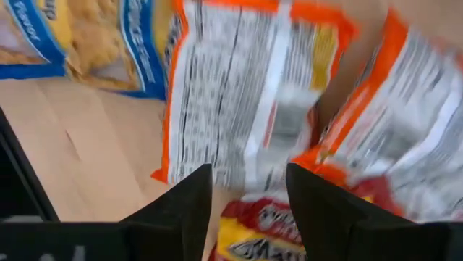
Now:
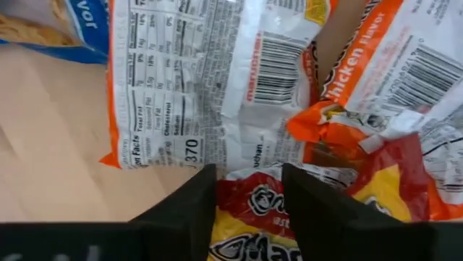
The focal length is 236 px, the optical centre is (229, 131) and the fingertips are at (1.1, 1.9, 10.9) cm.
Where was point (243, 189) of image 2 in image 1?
[254, 208]
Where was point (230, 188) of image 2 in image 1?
[245, 207]
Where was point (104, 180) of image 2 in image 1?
[147, 188]
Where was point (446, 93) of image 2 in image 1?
[409, 151]
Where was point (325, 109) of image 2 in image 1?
[320, 153]
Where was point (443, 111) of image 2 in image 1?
[407, 162]
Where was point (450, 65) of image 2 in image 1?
[412, 132]
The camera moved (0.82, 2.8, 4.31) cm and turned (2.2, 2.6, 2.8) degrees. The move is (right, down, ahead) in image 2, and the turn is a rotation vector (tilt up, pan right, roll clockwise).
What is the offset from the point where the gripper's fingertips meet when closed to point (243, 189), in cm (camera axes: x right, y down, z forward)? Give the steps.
Same point in image 1: (254, 208)
Lens distortion: small
Corrected for the turn = (254, 208) rotated by (-2.2, -2.6, -2.8) degrees = (247, 217)
Parallax in y = 217 - 189 = 28 px
Pixels from centre = 217 - 131 = 86 px
Depth = (focal length * move down - pixels from centre * move ahead) / parallax = (236 * 2.8 - 86 * 4.31) / 28 = (660.8 - 370.66) / 28 = 290.14 / 28 = 10.4 cm
Right of the camera = (x - centre x) * depth / focal length = (243 - 229) * 10.4 / 236 = 0.6 cm
Down from the camera = (y - centre y) * depth / focal length = (189 - 131) * 10.4 / 236 = 2.6 cm
Offset = (right, down, depth) - fingertips = (0.6, 2.6, 10.4) - (1.1, 1.9, 10.9) = (-0.5, 0.7, -0.5) cm
If I closed now, would that point be between the fingertips? yes
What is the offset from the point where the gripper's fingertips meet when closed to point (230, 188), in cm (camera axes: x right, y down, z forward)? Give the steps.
Same point in image 1: (245, 207)
Lens distortion: small
Corrected for the turn = (245, 207) rotated by (-2.2, -2.6, -2.8) degrees = (238, 216)
Parallax in y = 216 - 188 = 28 px
Pixels from centre = 216 - 131 = 85 px
Depth = (focal length * move down - pixels from centre * move ahead) / parallax = (236 * 2.8 - 85 * 4.31) / 28 = (660.8 - 366.35) / 28 = 294.45 / 28 = 10.5 cm
Right of the camera = (x - centre x) * depth / focal length = (230 - 229) * 10.5 / 236 = 0.0 cm
Down from the camera = (y - centre y) * depth / focal length = (188 - 131) * 10.5 / 236 = 2.5 cm
Offset = (right, down, depth) - fingertips = (0.0, 2.5, 10.5) - (1.1, 1.9, 10.9) = (-1.1, 0.6, -0.4) cm
If I closed now, would that point be between the fingertips? yes
